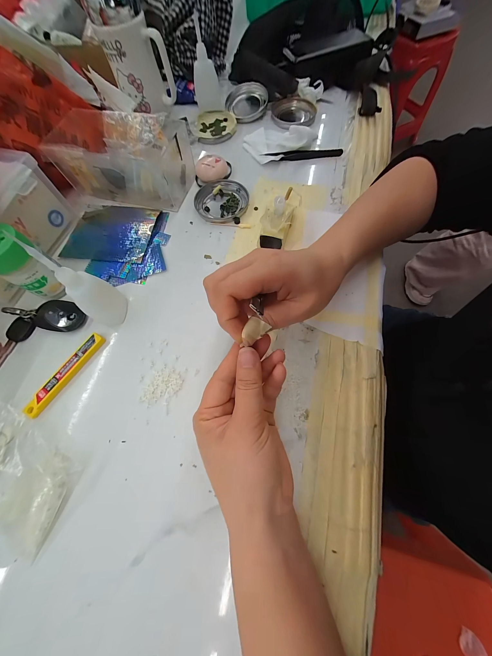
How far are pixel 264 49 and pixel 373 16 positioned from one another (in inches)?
12.56

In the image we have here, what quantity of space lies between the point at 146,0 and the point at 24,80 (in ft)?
1.143

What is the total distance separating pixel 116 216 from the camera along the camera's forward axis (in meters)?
0.336

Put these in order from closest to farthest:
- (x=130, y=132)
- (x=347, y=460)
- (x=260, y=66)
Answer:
(x=347, y=460) → (x=130, y=132) → (x=260, y=66)

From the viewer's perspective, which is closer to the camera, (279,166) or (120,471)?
(120,471)

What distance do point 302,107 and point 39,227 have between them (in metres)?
0.488

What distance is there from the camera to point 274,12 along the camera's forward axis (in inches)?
17.12

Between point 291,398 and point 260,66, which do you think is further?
point 260,66

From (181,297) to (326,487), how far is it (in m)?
0.249

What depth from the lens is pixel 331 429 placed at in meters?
0.210

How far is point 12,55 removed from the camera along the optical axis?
0.783ft

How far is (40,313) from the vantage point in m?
0.271

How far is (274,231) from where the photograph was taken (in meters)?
0.263

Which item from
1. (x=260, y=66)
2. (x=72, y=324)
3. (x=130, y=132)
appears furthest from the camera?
(x=260, y=66)

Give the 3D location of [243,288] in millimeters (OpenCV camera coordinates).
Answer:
(-2, -27, 153)

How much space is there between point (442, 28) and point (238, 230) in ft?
6.121

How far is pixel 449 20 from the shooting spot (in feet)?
3.621

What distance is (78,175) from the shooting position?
31.9 cm

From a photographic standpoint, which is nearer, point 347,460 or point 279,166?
point 347,460

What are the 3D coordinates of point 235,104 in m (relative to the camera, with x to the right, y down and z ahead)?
(-0.020, -0.438, 0.432)

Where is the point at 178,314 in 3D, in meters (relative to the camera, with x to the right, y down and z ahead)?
(-0.082, -0.017, 0.269)

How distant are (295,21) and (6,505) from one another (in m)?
0.899

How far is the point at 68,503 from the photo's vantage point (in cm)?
19.9
